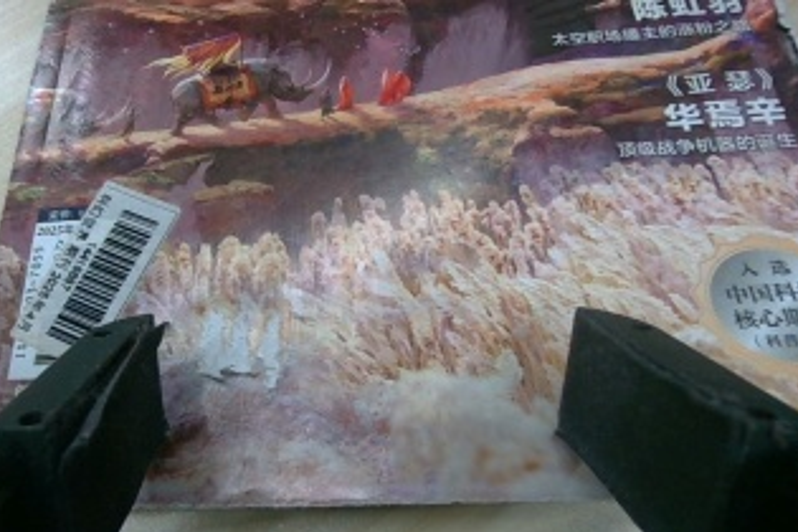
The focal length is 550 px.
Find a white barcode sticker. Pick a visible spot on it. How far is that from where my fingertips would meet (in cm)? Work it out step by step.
Where the fingertips would meet: pixel (366, 341), depth: about 11.4 cm
White barcode sticker: pixel (79, 300), depth: about 12.1 cm
Ahead = object depth - fingertip depth = 12.1 - 11.4 = 0.7 cm
Right of the fingertips: about -6.2 cm
Down from the fingertips: about -0.8 cm
Distance = sqrt(ahead^2 + right^2 + down^2) = sqrt(0.7^2 + (-6.2)^2 + (-0.8)^2) = 6.3 cm
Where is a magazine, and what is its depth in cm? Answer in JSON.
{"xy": [431, 171], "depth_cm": 11.5}
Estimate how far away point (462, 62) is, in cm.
13.0
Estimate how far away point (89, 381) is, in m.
0.073
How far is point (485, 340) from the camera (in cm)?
9.9
